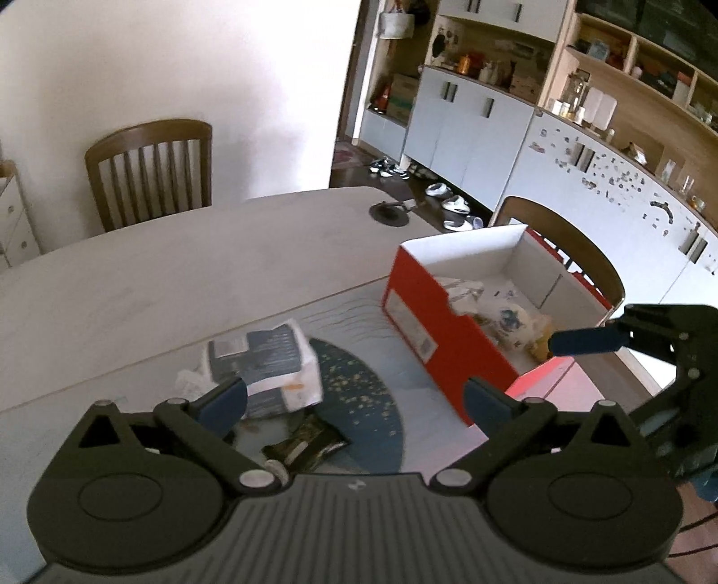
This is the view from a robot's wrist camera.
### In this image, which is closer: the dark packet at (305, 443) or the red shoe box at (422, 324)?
The dark packet

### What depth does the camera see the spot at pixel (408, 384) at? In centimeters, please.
Approx. 39.1 cm

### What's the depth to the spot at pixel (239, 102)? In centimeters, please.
Approx. 95.1 cm

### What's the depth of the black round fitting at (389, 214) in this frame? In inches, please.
Approx. 25.7 in

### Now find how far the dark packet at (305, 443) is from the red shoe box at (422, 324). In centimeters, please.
Approx. 19.3 cm

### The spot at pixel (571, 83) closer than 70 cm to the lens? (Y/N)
N

